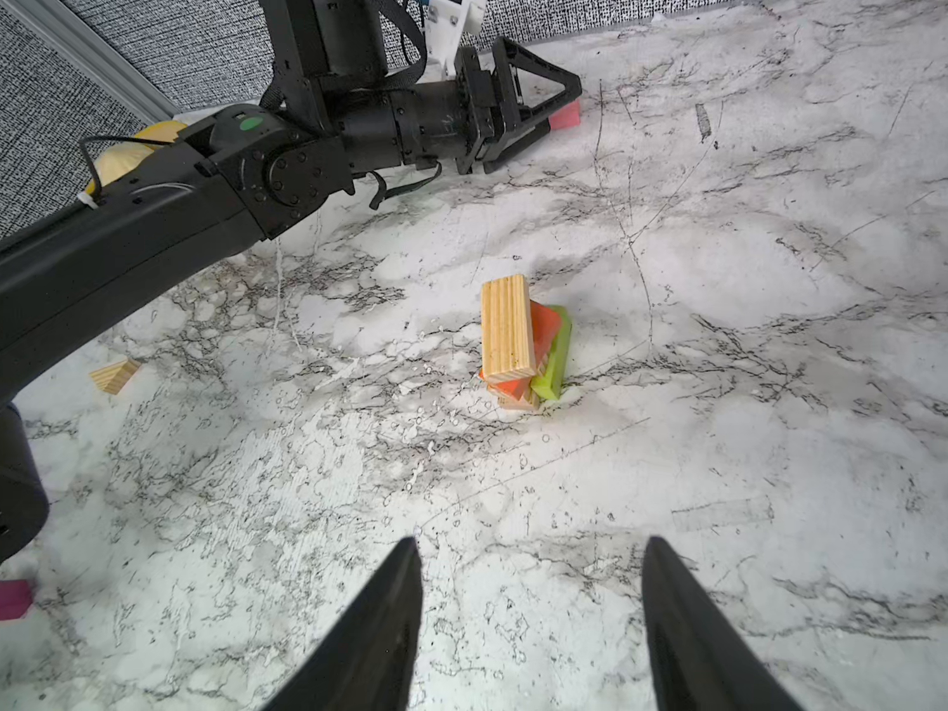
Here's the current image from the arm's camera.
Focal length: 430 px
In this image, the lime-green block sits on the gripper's right.
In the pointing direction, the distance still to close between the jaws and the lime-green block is 0.183 m.
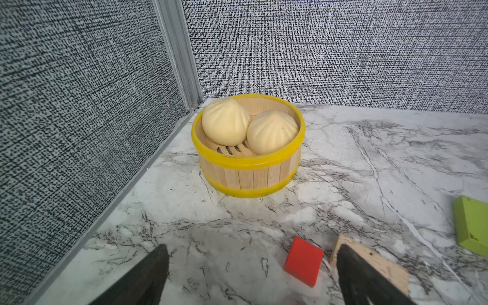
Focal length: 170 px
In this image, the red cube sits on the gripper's right.
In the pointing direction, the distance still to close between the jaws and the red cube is 0.043 m.
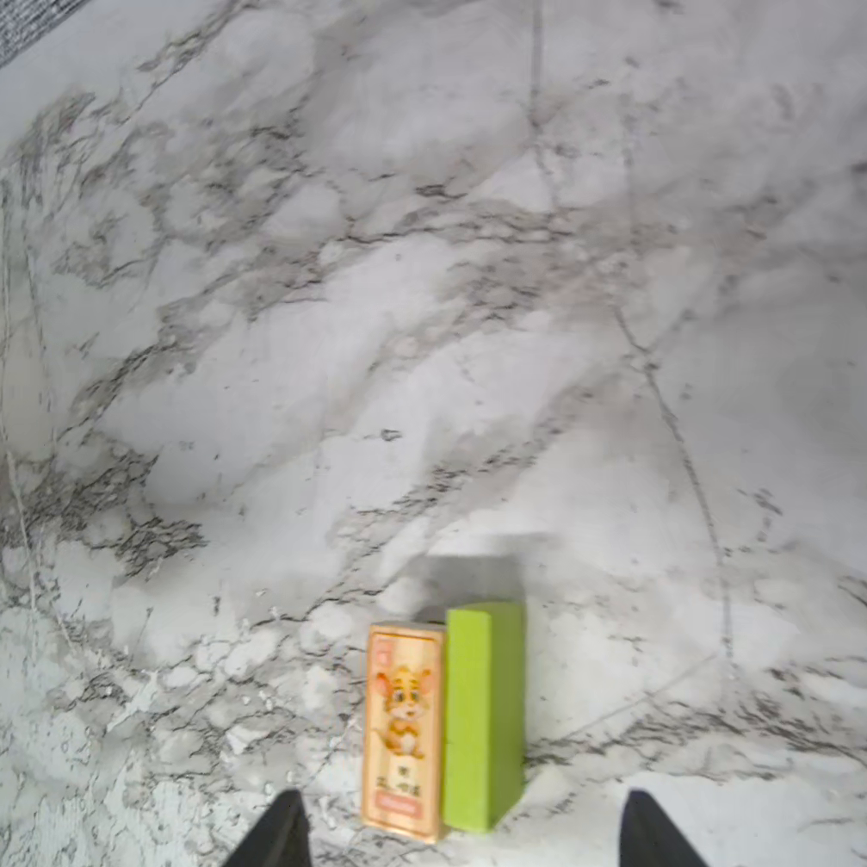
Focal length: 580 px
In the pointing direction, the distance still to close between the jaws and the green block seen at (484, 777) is 0.054 m.
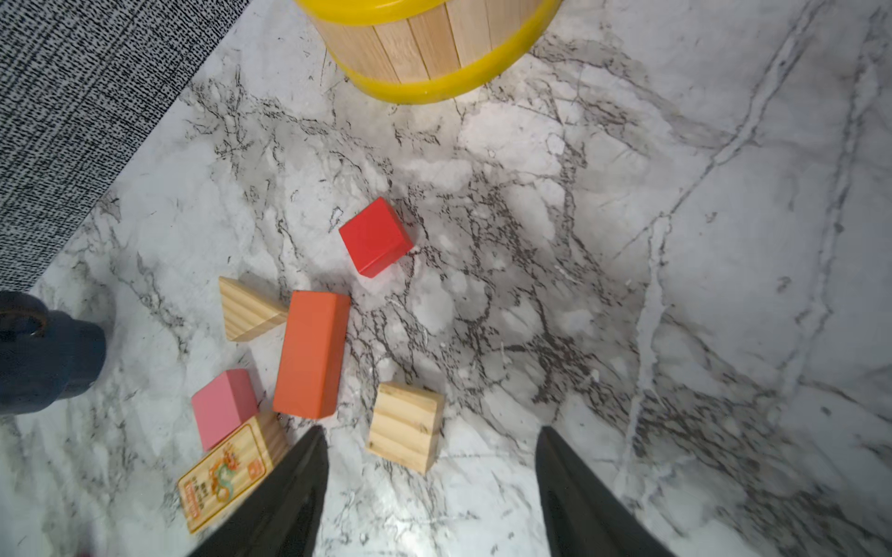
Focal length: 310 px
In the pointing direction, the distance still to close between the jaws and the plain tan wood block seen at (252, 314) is 0.089 m.
